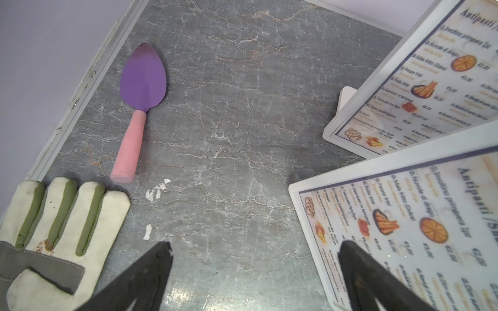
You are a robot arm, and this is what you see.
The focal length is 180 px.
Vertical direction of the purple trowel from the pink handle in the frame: up
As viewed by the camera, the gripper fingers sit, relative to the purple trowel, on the right.
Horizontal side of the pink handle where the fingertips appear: right
